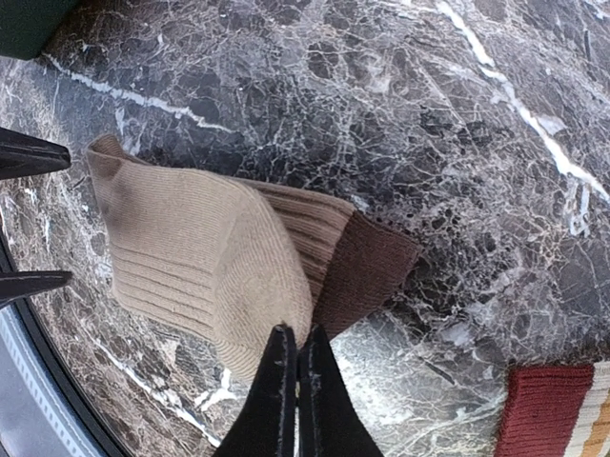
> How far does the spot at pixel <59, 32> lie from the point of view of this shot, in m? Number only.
0.213
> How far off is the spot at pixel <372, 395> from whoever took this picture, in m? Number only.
0.132
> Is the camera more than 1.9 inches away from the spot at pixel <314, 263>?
yes
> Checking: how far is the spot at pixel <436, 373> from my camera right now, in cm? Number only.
12.2
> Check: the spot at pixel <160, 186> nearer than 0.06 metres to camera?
no
